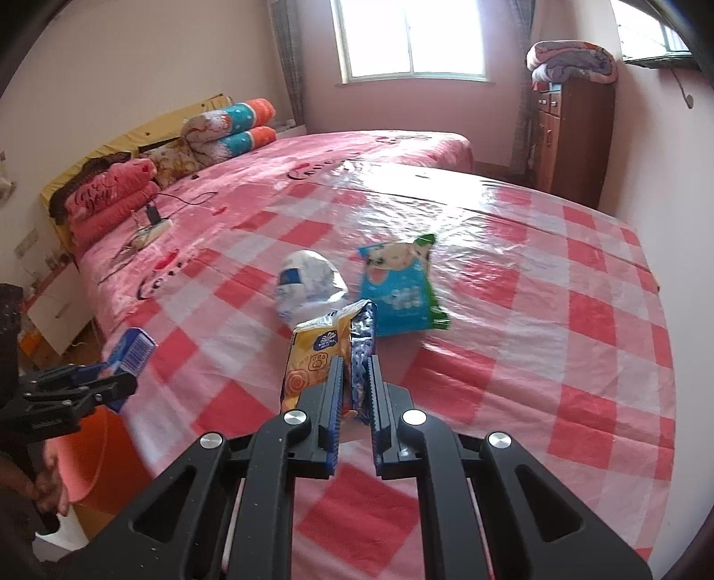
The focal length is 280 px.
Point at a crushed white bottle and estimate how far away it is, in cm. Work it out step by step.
Position in the image: (308, 286)
Endpoints: (274, 298), (338, 271)
Apparent size = √((338 − 274)² + (298 − 271)²) = 69 px
True size ≈ 6.2 cm
Depth = focal length × true size ÷ apparent size = 280 × 6.2 ÷ 69 = 25.2 cm
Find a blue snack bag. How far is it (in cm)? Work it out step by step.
Position in the image: (399, 288)
Endpoints: (360, 293), (430, 282)
Apparent size = √((430 − 360)² + (293 − 282)²) = 71 px
True size ≈ 5.5 cm
Depth = focal length × true size ÷ apparent size = 280 × 5.5 ÷ 71 = 21.7 cm
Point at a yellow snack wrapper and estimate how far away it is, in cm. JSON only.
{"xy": [317, 362], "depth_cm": 14.0}
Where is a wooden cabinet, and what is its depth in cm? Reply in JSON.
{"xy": [571, 138], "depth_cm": 87.7}
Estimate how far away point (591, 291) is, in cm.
20.7
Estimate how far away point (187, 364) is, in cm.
21.2
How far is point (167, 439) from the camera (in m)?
0.16
